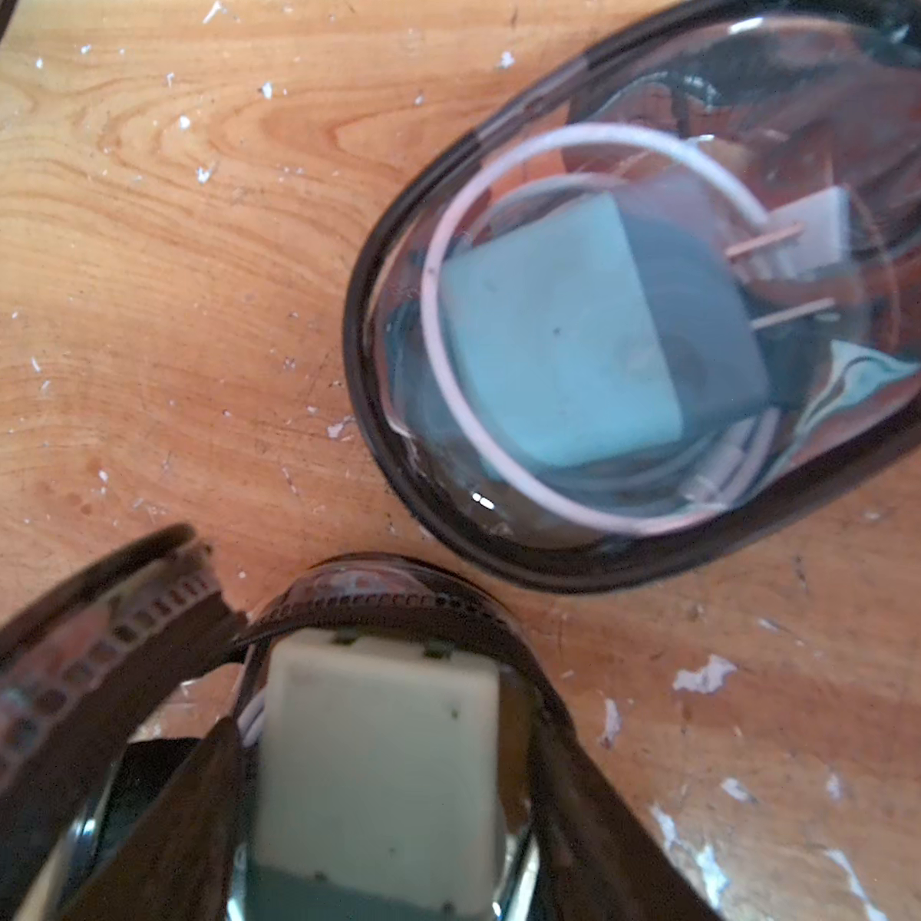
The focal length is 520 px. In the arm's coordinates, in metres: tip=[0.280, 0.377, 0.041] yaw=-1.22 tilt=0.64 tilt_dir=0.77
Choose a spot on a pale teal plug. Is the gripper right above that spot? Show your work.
Pale teal plug: at (377, 759)
Where the gripper would land: (392, 743)
Error right in the picture: about 0.001 m
Error up in the picture: about 0.004 m
Picture right, in the arm's axes = (cos(yaw), sin(yaw)) = (cos(-1.22), sin(-1.22)) = (0.344, -0.939)
Picture up, in the arm's axes = (-sin(yaw), cos(yaw)) = (0.939, 0.344)
Move = error right * picture right + error up * picture up = 0.001 * (0.344, -0.939) + 0.004 * (0.939, 0.344) = (0.004, 0.000) m
Target = tip + move = (0.280, 0.377) + (0.004, 0.000) = (0.284, 0.377) m
Length of the move = sqrt(0.004^2 + 0.000^2) = 0.004 m
Lined up (within 0.02 m)? 0.004 < 0.02, so yes
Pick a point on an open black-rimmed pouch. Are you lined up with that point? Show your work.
Open black-rimmed pouch: at (67, 701)
Where the gripper would land: (392, 743)
Error right in the picture: about -0.027 m
Error up in the picture: about 0.019 m
Picture right, in the arm's axes = (cos(yaw), sin(yaw)) = (cos(-1.22), sin(-1.22)) = (0.344, -0.939)
Picture up, in the arm's axes = (-sin(yaw), cos(yaw)) = (0.939, 0.344)
Move = error right * picture right + error up * picture up = -0.027 * (0.344, -0.939) + 0.019 * (0.939, 0.344) = (0.009, 0.032) m
Target = tip + move = (0.280, 0.377) + (0.009, 0.032) = (0.289, 0.409) m
Length of the move = sqrt(0.009^2 + 0.032^2) = 0.033 m
Lined up (within 0.02 m)? 0.033 >= 0.02, so no
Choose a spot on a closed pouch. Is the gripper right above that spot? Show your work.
Closed pouch: at (706, 280)
Where the gripper would land: (392, 743)
Error right in the picture: about 0.052 m
Error up in the picture: about 0.073 m
Picture right, in the arm's axes = (cos(yaw), sin(yaw)) = (cos(-1.22), sin(-1.22)) = (0.344, -0.939)
Picture up, in the arm's axes = (-sin(yaw), cos(yaw)) = (0.939, 0.344)
Move = error right * picture right + error up * picture up = 0.052 * (0.344, -0.939) + 0.073 * (0.939, 0.344) = (0.086, -0.024) m
Target = tip + move = (0.280, 0.377) + (0.086, -0.024) = (0.366, 0.353) m
Length of the move = sqrt(0.086^2 + (-0.024)^2) = 0.089 m
Lined up (within 0.02 m)? 0.089 >= 0.02, so no
